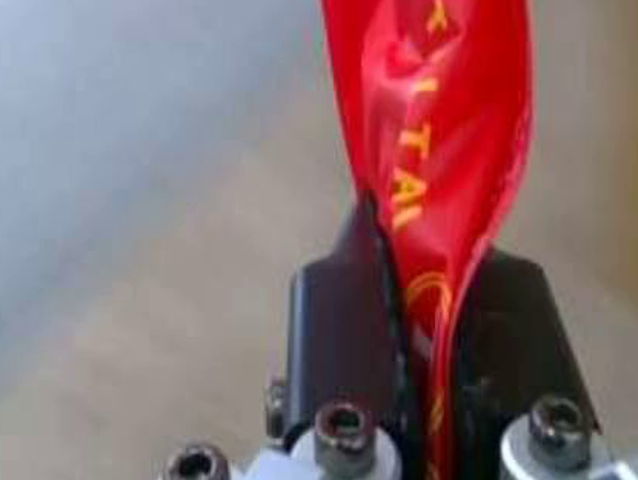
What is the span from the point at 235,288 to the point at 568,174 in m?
0.358

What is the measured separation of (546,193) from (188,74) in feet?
2.049

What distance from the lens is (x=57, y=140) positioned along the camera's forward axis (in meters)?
1.130

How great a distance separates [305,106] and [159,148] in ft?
0.686

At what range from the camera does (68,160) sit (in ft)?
3.551

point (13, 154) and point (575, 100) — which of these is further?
point (13, 154)

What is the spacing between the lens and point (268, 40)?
117.6 centimetres

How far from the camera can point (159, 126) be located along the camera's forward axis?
107.6 centimetres

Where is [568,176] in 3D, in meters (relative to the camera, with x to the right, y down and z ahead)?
(0.256, -0.049, 0.757)

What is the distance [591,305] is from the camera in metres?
0.637

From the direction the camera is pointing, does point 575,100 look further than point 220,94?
No

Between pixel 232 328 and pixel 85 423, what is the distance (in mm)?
155

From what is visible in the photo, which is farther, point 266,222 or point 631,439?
point 266,222

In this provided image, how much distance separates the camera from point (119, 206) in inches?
37.91

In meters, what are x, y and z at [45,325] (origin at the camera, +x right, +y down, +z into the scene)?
(-0.305, 0.071, 0.830)

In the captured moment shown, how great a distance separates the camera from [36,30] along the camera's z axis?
148.1 centimetres

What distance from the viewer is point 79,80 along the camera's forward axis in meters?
1.268

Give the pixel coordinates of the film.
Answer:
[432, 6]
